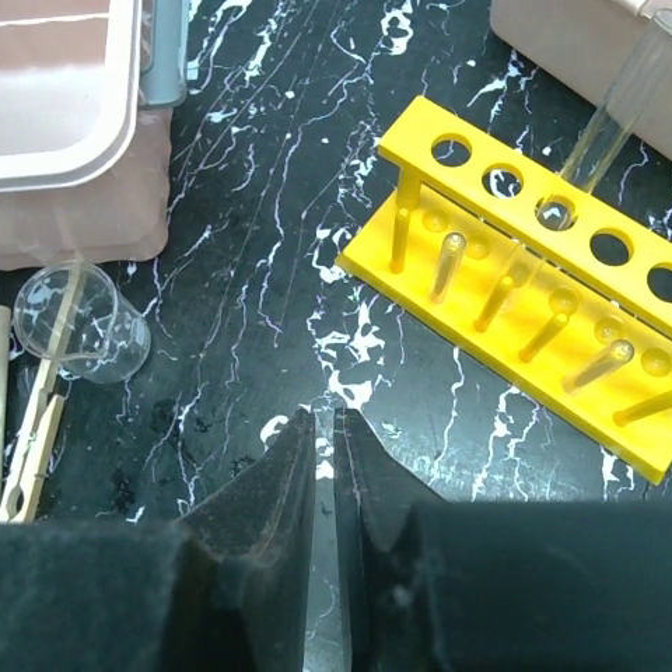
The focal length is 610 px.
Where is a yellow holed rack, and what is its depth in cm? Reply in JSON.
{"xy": [616, 356], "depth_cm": 29.2}
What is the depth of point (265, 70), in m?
0.456
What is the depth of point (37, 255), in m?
0.364
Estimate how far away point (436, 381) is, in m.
0.376
